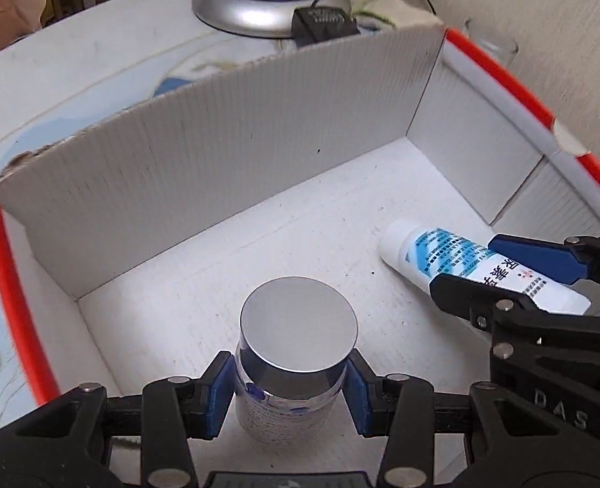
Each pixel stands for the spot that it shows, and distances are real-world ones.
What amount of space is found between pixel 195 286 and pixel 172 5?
0.36 metres

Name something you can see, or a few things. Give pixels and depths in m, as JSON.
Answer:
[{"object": "white cardboard box", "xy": [238, 147], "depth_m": 0.212}, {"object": "tube", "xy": [454, 258], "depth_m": 0.191}, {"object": "small jar", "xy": [292, 368], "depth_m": 0.110}]

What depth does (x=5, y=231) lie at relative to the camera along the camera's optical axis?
0.13 meters

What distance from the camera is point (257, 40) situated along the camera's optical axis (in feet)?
1.22

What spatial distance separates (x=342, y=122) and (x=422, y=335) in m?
0.14

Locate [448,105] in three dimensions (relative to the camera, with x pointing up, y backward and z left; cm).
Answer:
(9.9, -26.2, -10.6)

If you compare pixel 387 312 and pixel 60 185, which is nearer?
pixel 60 185

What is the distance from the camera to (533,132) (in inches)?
8.24

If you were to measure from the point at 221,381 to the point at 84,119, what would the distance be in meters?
0.28

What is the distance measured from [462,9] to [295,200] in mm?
410

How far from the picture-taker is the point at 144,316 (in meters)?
0.22

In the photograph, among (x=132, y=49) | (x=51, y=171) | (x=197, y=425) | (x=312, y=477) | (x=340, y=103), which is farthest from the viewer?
(x=132, y=49)

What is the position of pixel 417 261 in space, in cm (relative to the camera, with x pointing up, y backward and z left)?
(-0.9, -21.3, -6.4)

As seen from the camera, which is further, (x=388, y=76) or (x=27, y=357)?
(x=388, y=76)

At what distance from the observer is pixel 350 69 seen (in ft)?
0.70

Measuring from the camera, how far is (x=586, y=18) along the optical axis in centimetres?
32.6

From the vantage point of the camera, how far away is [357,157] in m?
0.30

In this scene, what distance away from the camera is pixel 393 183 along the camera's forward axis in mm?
290
